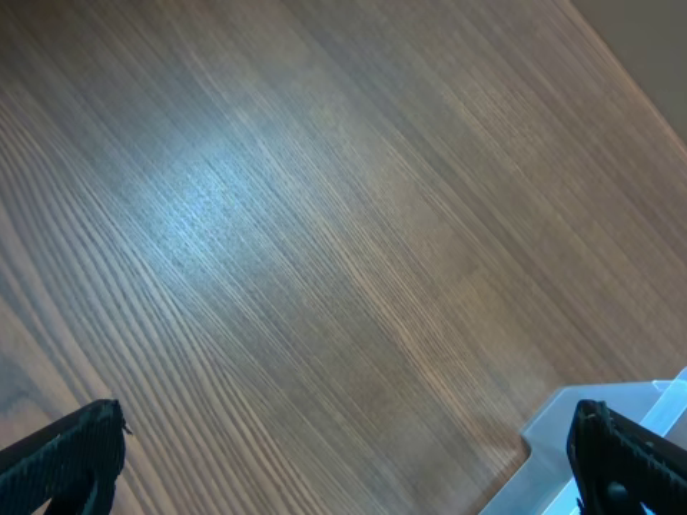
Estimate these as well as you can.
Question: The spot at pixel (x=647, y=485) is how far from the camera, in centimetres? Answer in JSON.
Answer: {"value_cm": 7.1}

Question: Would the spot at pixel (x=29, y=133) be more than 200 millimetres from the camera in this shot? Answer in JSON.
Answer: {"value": true}

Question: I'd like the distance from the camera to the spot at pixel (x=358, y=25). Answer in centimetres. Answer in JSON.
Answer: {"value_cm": 43.3}

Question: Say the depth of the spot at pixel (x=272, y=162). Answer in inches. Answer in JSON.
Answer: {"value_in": 15.3}

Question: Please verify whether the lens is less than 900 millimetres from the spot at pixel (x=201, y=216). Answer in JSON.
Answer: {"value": true}

